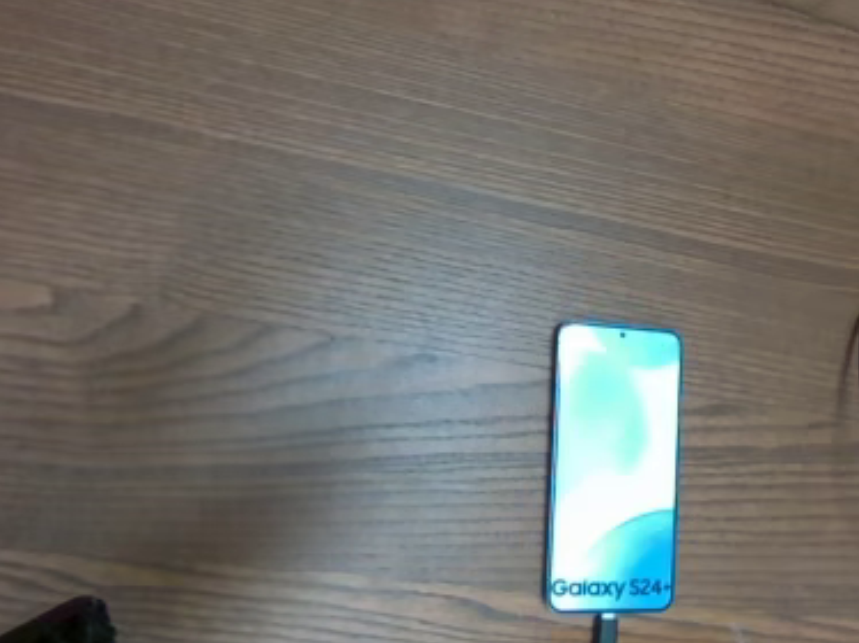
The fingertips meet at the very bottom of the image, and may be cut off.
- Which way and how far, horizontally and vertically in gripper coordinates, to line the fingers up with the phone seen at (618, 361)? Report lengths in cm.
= 7.8 to the right, then 10.3 down
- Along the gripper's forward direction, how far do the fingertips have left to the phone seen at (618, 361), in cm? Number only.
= 30.6
